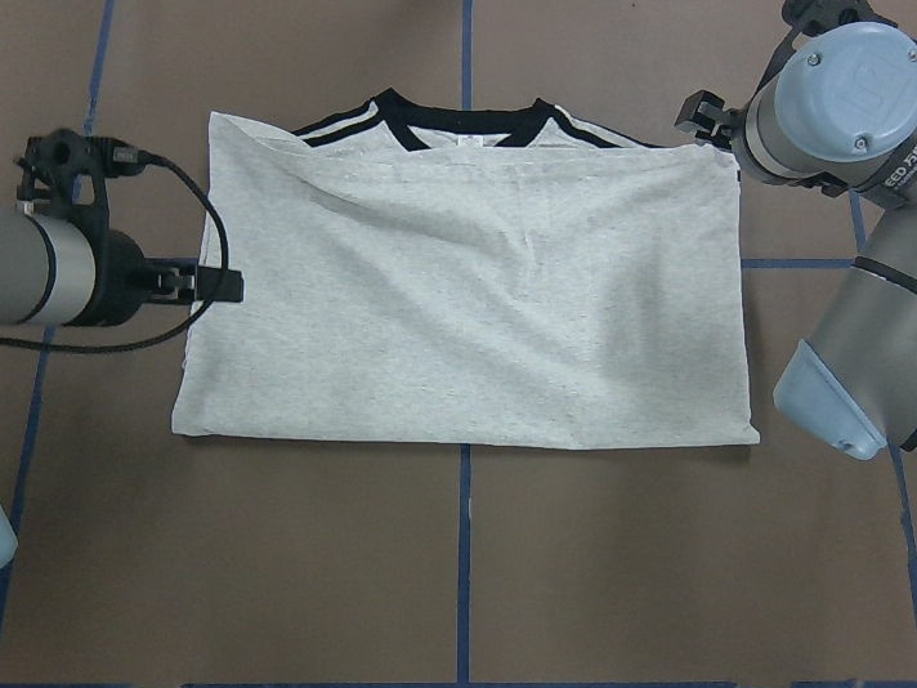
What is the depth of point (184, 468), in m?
0.823
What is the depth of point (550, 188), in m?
0.927
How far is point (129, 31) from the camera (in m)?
0.986
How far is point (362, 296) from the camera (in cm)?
88.1
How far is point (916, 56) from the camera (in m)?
0.501
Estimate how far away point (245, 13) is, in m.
1.011
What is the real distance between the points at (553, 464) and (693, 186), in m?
0.323
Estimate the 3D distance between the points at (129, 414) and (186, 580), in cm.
16.8
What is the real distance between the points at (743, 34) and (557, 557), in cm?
62.0
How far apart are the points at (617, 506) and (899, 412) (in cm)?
31.6
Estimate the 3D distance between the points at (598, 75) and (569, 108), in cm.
5.5
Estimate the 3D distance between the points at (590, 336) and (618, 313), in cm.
3.7
